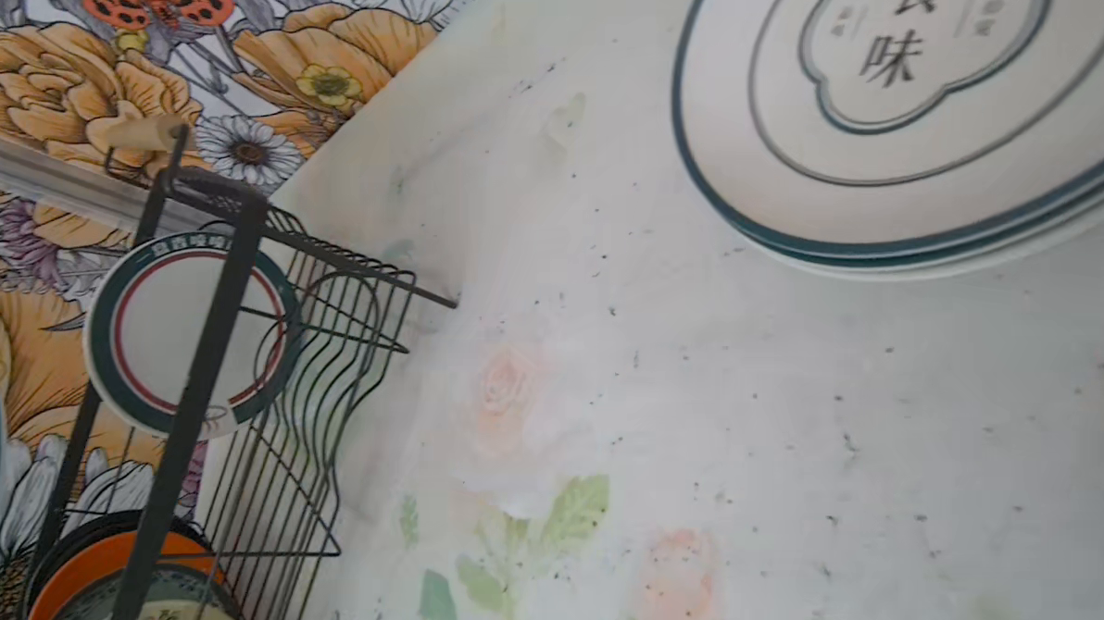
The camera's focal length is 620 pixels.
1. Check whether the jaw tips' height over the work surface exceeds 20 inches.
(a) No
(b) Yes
(a) No
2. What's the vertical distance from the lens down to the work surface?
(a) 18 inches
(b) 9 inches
(b) 9 inches
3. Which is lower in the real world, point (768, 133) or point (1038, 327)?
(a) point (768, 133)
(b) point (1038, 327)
(b) point (1038, 327)
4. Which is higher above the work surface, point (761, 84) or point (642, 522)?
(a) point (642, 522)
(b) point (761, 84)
(b) point (761, 84)
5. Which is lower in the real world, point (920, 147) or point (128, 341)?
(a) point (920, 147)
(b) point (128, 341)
(a) point (920, 147)
